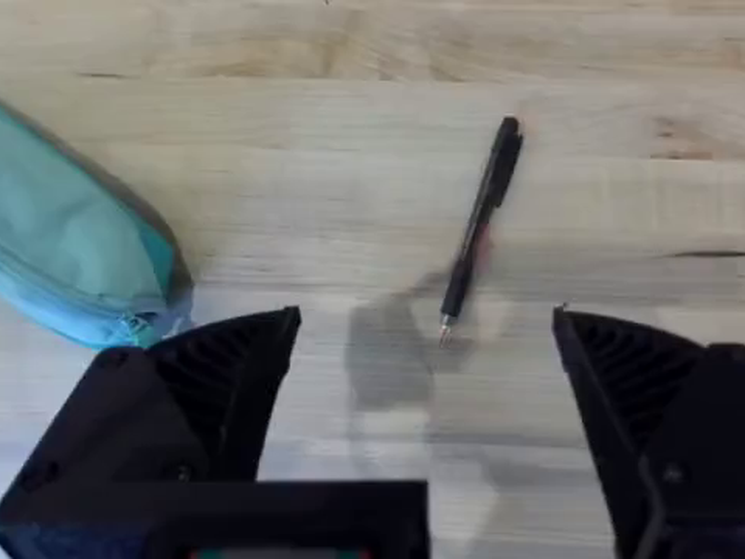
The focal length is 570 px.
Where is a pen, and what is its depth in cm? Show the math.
Location: (480, 225)
Edge pixels: (444, 339), (515, 119)
Apparent size = sqrt((515 - 444)^2 + (339 - 119)^2) = 231 px
Physical size: about 14.3 cm
Depth = focal length * physical size / apparent size = 570 * 14.3 / 231 = 35.3 cm
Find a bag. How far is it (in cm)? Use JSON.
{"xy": [42, 233], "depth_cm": 29.4}
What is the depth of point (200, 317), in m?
0.361
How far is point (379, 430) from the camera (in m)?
0.354
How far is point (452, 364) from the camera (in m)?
0.355
